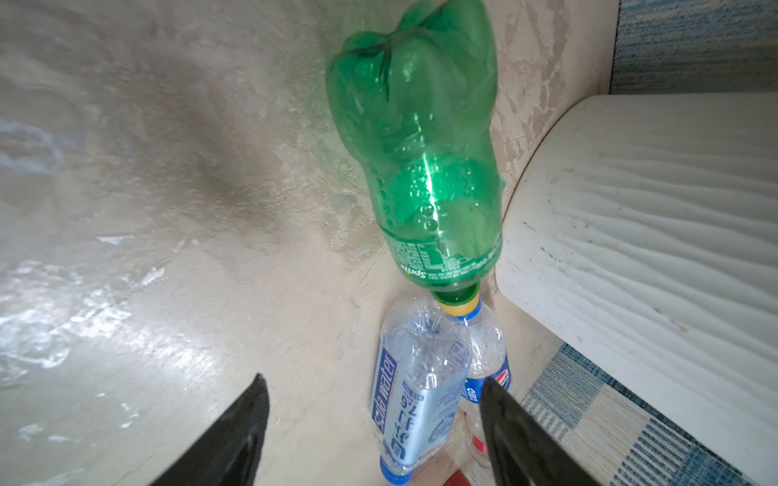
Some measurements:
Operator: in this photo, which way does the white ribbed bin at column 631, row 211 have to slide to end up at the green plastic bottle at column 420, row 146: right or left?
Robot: Left
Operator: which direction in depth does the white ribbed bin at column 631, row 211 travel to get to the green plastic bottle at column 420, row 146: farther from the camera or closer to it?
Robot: Closer
